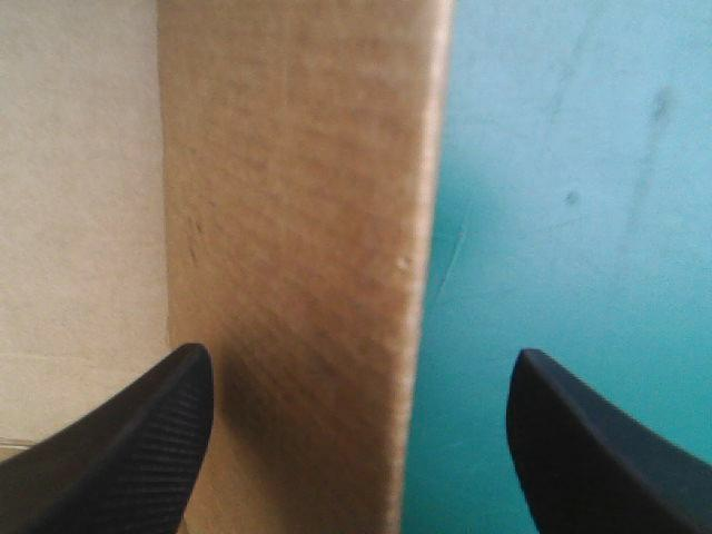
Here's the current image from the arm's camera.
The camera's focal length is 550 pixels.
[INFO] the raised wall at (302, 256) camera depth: 9.5 cm.
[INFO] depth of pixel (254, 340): 11.7 cm.
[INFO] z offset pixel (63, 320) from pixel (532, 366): 7.7 cm.
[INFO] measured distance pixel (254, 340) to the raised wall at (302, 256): 3.1 cm.
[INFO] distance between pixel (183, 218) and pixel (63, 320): 6.6 cm.
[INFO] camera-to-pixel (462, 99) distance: 16.5 cm.
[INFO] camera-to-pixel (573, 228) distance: 17.4 cm.
